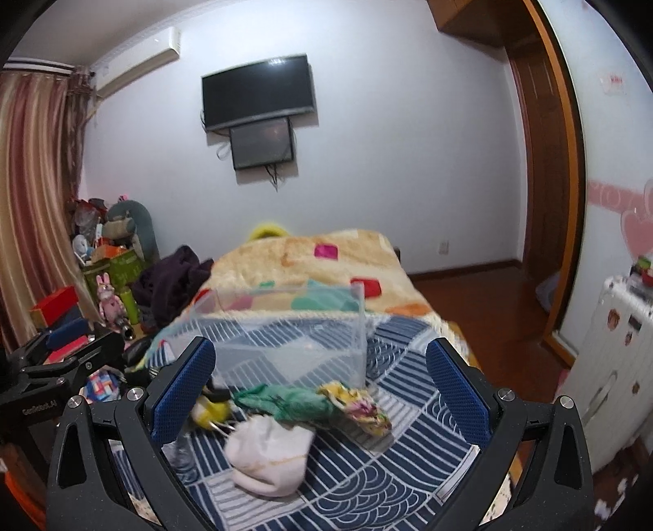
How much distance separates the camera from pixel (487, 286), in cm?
162.1 centimeters.

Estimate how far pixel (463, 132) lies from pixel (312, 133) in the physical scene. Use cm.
111.9 centimeters.

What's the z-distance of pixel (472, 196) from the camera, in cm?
160.9 centimeters.

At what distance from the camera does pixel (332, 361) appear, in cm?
24.0 centimeters.

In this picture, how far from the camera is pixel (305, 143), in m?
1.471 meters.

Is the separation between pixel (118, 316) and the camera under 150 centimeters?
Yes.

